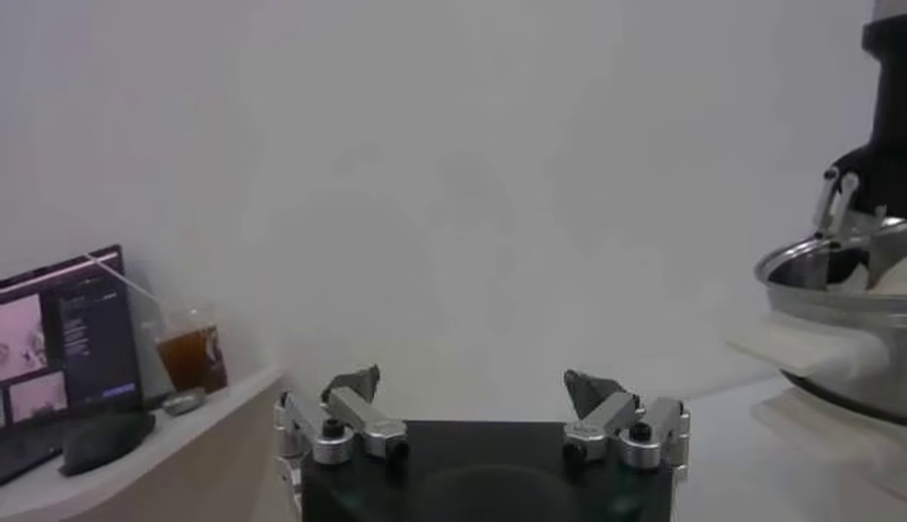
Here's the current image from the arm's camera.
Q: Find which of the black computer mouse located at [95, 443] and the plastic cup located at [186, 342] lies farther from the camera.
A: The plastic cup
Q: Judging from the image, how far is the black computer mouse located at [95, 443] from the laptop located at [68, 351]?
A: Roughly 33.9 cm
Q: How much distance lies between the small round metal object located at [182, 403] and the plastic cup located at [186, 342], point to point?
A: Roughly 9.4 cm
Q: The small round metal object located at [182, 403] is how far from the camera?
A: Roughly 56.6 cm
